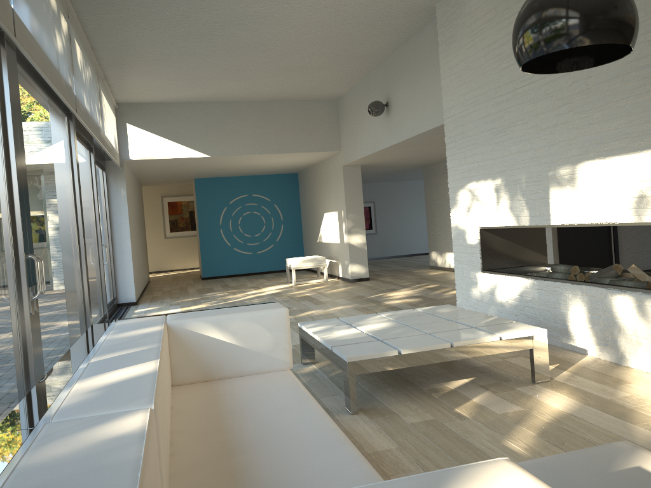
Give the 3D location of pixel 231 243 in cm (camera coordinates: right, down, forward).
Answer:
(-206, 15, 1231)

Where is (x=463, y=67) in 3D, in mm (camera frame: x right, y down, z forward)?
(1233, -1515, 5049)

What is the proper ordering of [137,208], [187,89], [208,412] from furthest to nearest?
[137,208] → [187,89] → [208,412]

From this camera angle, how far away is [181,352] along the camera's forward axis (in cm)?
242

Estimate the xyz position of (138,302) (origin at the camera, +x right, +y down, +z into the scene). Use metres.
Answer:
(-2.96, 1.04, 8.95)

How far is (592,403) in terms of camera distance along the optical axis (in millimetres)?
2874

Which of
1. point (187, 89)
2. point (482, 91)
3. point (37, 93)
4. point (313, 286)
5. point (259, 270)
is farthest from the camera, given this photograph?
point (259, 270)

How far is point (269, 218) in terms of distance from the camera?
1253 cm

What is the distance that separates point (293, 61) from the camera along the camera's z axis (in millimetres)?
7004

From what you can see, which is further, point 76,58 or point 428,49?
point 428,49

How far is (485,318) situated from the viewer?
3.75 metres

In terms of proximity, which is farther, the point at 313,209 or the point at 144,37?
the point at 313,209

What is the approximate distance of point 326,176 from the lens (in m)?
10.4

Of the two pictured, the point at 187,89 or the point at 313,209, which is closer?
the point at 187,89

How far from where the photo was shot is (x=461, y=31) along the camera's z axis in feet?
16.5

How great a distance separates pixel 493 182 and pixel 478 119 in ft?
1.91

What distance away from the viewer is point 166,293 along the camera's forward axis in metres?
9.99

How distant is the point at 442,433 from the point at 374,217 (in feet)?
38.7

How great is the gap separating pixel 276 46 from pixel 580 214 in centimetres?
399

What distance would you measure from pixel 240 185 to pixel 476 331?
31.4 feet

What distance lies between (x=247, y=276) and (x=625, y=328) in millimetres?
9581

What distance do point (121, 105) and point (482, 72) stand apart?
19.0ft

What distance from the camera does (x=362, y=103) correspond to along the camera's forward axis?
8.17 metres
